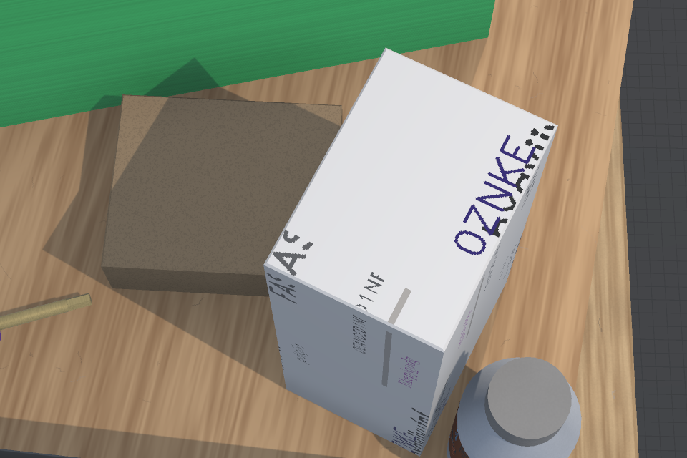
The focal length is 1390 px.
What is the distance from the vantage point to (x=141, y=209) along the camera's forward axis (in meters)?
0.598

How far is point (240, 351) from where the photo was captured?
1.998ft

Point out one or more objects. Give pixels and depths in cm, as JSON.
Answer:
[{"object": "box", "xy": [403, 247], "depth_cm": 44.8}]

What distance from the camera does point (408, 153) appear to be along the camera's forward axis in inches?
18.09

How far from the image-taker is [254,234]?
1.949 feet

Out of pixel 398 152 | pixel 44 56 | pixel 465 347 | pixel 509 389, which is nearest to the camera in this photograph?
pixel 398 152

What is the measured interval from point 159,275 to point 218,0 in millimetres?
120

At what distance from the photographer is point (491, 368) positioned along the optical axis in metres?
0.528

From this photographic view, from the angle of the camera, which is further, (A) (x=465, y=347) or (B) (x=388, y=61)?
(A) (x=465, y=347)

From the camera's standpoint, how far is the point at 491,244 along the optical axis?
0.448 meters

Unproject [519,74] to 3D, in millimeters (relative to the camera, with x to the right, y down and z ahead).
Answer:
(83, -73, 655)

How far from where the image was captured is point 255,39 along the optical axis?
0.618m

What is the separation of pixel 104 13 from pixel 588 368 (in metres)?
0.255

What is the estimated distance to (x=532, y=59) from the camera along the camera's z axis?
65.8cm

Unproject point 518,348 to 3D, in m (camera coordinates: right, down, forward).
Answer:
(0.076, 0.052, 0.609)

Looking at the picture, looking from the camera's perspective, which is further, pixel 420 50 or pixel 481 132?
pixel 420 50

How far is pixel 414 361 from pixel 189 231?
0.545 feet

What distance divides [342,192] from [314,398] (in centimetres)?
16.0
